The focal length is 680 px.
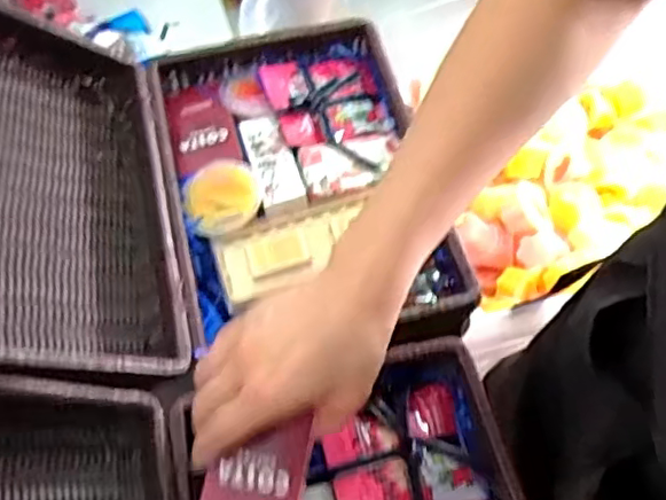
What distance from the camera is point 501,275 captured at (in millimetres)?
816

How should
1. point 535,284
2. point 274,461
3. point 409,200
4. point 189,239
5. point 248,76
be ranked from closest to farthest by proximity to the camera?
point 409,200
point 274,461
point 189,239
point 248,76
point 535,284

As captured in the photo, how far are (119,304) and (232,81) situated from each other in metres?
0.23

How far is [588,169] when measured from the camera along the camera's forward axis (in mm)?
936

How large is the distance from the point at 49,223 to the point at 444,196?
0.32 m

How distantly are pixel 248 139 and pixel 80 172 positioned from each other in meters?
0.14

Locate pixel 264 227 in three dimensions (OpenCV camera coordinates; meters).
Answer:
(-0.056, -0.018, 0.551)

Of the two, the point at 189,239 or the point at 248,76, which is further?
the point at 248,76

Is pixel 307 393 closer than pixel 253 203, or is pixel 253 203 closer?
pixel 307 393

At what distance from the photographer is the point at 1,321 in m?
0.45

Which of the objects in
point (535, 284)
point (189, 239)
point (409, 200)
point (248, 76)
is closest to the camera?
point (409, 200)

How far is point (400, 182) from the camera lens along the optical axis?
356 mm

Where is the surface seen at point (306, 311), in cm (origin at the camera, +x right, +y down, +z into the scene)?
(-1.4, 3.2, 35.4)

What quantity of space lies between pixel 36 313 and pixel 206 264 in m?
0.13

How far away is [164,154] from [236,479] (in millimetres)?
276

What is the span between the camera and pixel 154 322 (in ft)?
1.72

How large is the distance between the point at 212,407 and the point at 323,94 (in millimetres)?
325

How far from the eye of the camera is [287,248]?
0.54 metres

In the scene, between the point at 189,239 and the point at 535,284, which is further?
the point at 535,284

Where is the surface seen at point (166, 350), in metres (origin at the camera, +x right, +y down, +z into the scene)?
(-0.127, 0.077, 0.522)

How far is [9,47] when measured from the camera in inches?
21.73

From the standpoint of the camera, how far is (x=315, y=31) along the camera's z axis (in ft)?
2.03

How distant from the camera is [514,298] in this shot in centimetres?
79.1
